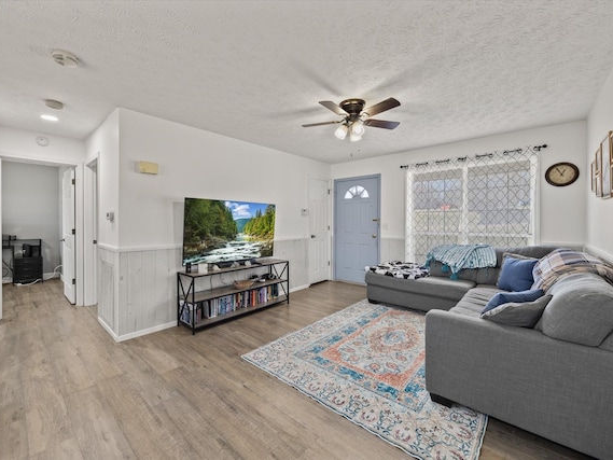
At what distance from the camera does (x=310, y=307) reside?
410 centimetres

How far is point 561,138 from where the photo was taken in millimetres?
3689

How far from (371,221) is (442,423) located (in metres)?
3.87

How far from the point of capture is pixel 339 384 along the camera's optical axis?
2213mm

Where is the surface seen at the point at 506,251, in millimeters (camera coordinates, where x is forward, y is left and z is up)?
(3728, -2534, -275)

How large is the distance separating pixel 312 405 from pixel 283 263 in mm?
2820

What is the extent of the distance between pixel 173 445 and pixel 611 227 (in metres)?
3.57

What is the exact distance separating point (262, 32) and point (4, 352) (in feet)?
11.8

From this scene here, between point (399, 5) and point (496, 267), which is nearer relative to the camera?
point (399, 5)

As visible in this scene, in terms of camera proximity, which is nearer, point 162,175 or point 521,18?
point 521,18

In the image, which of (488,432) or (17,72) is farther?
(17,72)

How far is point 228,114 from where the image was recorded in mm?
3119

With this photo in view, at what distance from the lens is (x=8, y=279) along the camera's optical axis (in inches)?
207

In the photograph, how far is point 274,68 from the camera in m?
2.20

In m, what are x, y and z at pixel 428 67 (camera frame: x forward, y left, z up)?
(2.24, -0.93, 1.26)

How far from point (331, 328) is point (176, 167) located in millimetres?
2635

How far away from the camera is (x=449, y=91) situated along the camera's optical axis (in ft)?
8.74

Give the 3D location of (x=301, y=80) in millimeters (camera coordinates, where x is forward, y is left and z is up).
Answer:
(2391, 50, 1255)

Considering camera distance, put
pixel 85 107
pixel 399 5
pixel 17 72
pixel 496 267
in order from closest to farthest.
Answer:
1. pixel 399 5
2. pixel 17 72
3. pixel 85 107
4. pixel 496 267

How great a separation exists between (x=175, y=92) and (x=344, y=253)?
13.7 ft

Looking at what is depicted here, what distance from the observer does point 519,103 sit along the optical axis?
301cm

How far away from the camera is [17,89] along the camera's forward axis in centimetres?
248

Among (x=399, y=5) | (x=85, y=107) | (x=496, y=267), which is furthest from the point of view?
(x=496, y=267)
